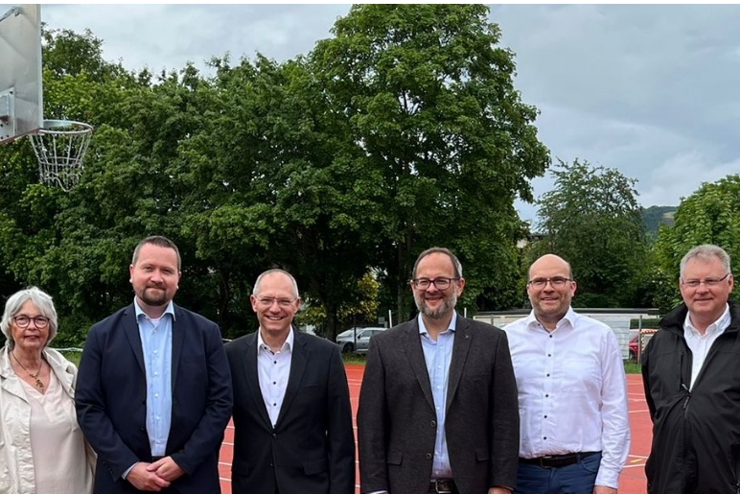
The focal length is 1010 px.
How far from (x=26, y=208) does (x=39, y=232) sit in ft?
5.66

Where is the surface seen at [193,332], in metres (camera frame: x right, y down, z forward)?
(-0.80, 0.39, 4.53)

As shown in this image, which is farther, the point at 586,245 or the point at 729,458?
the point at 586,245

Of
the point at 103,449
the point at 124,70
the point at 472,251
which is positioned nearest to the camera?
the point at 103,449

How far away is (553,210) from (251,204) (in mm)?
30179

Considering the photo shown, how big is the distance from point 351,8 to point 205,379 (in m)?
29.8

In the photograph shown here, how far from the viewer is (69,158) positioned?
43.4ft

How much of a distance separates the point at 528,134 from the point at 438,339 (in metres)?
29.1

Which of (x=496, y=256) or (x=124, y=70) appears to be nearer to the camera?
(x=496, y=256)

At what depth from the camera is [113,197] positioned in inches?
1452

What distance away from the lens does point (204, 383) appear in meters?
4.48

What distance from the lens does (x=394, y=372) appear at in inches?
179

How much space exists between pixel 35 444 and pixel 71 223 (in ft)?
117

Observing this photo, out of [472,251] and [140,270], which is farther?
[472,251]

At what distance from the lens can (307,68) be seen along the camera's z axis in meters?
34.3

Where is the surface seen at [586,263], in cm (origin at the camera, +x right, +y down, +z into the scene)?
(1176, 91, 5624)

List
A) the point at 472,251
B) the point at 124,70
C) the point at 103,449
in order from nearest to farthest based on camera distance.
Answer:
1. the point at 103,449
2. the point at 472,251
3. the point at 124,70

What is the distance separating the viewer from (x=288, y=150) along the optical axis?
33576 millimetres

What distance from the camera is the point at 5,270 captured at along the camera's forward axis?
44.5m

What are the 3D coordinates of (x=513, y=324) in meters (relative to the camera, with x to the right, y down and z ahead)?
(0.70, 0.38, 5.04)

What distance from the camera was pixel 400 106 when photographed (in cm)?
3208

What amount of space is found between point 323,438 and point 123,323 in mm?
1049

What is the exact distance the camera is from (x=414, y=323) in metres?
4.68
